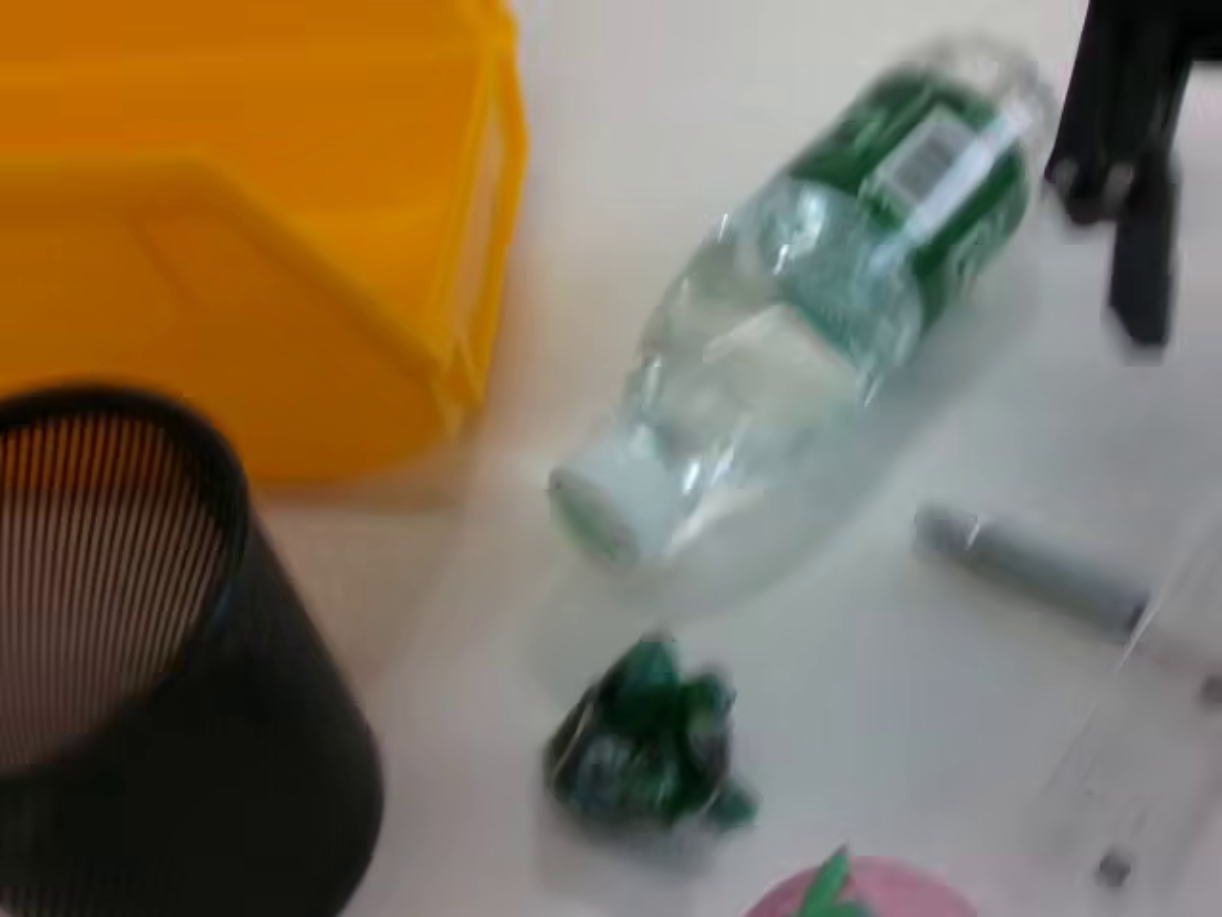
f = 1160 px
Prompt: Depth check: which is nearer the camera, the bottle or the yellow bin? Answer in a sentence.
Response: The bottle and the yellow bin differ in depth, and the closer of them is the bottle.

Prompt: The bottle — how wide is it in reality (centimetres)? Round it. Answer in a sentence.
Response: Edge to edge, the bottle spans 6 centimetres.

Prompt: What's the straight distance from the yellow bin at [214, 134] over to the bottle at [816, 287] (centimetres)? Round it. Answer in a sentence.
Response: The yellow bin at [214, 134] and the bottle at [816, 287] sit about 21 centimetres from each other.

